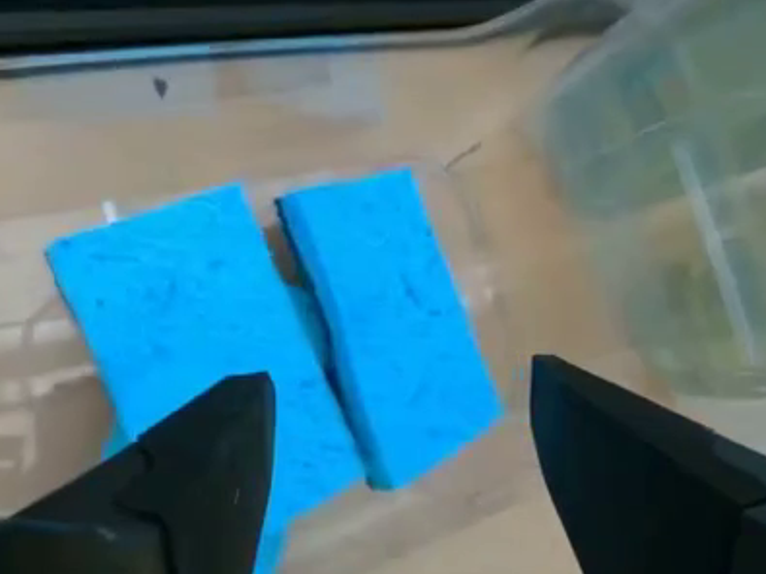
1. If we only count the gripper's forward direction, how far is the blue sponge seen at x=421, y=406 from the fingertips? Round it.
Approximately 9 cm
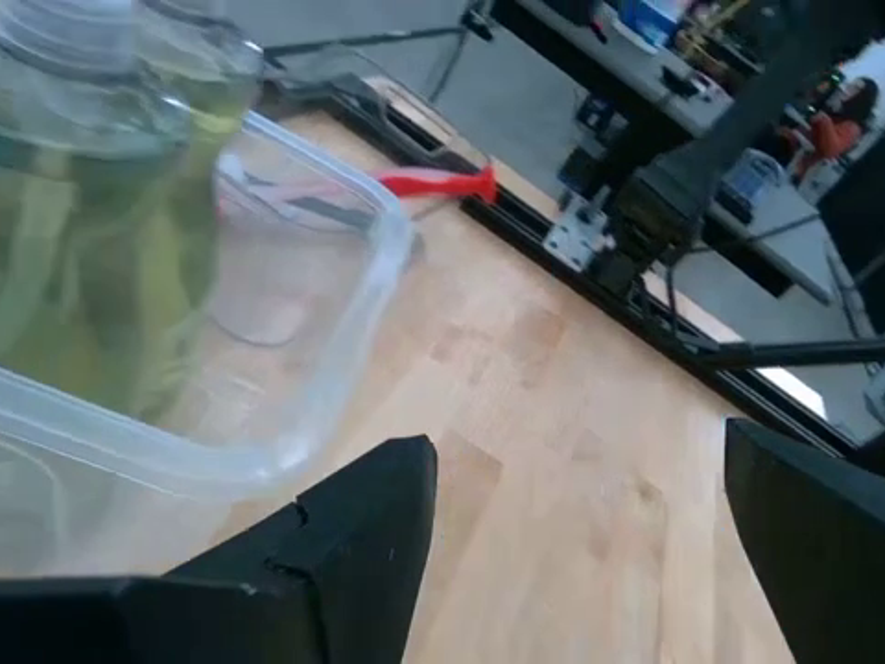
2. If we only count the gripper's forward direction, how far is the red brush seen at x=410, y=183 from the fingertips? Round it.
Approximately 37 cm
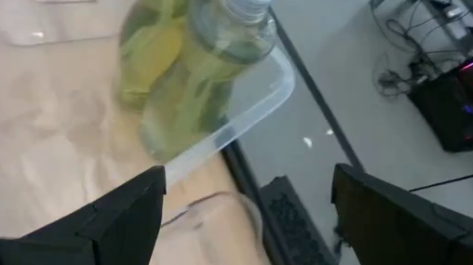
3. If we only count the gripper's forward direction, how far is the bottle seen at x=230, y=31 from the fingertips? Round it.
Approximately 10 cm
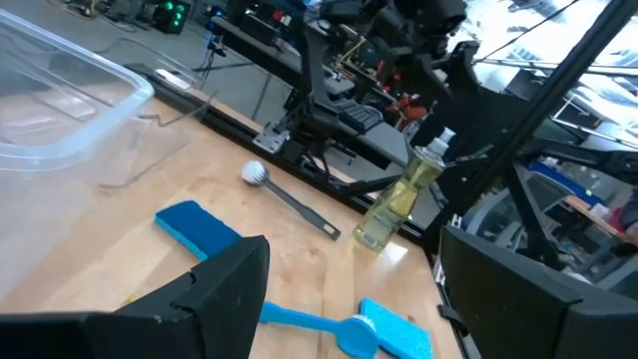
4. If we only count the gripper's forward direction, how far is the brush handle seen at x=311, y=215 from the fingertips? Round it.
Approximately 40 cm
